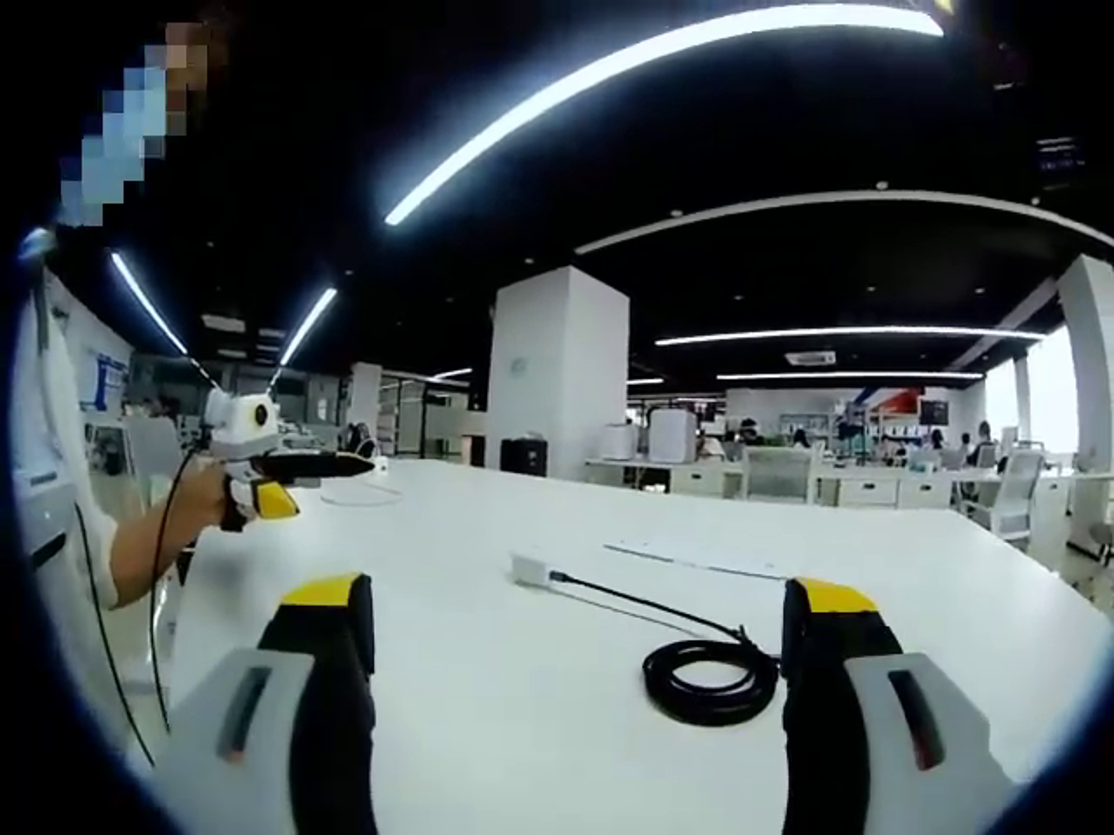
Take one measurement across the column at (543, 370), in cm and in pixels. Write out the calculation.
Real size ≈ 143.1 cm
Edge pixels: (489, 367), (625, 376)
Apparent size = √((625 − 489)² + (376 − 367)²) = 136 px
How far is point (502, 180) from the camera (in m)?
2.26
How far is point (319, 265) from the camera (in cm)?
303.7
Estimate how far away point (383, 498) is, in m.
0.80
